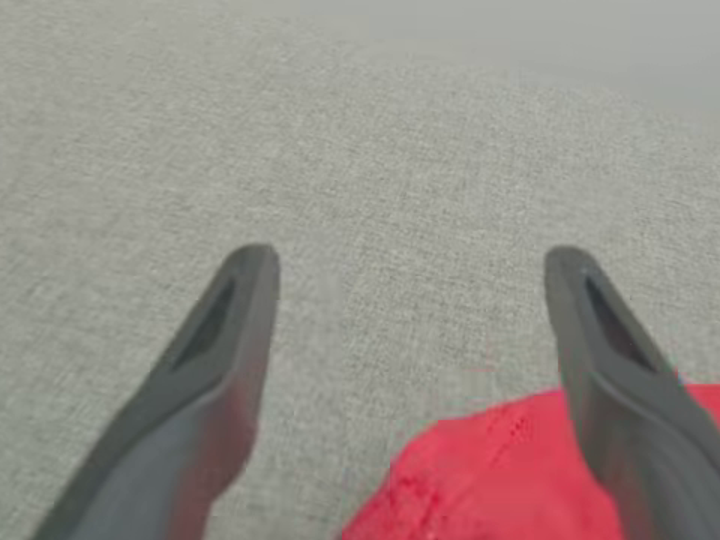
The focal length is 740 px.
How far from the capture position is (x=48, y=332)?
0.675ft

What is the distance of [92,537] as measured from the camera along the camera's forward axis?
68 mm

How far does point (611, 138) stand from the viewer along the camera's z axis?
1.041 ft

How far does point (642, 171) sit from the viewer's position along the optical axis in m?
0.299

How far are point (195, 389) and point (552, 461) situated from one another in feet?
0.342

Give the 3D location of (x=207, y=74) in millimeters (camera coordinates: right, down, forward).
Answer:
(-65, -86, 325)

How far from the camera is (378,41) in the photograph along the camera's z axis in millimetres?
372

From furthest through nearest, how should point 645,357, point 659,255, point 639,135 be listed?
point 639,135 → point 659,255 → point 645,357

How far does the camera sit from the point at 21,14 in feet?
1.190

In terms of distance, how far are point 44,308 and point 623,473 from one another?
6.96 inches

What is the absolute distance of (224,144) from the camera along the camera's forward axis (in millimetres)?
280

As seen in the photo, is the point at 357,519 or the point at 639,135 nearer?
the point at 357,519

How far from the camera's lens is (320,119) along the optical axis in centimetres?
30.1

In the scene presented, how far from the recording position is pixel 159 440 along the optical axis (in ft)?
0.250

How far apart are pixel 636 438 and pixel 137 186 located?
0.214 metres

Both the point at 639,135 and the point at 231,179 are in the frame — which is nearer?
the point at 231,179

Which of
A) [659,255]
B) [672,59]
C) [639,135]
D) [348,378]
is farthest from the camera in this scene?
[672,59]

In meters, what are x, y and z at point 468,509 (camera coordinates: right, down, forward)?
(0.023, 0.049, 0.153)

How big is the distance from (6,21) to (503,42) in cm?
43.3

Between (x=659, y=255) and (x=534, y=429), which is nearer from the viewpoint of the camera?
(x=534, y=429)

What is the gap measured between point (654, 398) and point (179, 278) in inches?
6.70

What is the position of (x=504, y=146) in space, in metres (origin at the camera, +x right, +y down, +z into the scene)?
(0.061, -0.052, 0.302)

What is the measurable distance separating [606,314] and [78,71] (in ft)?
0.940
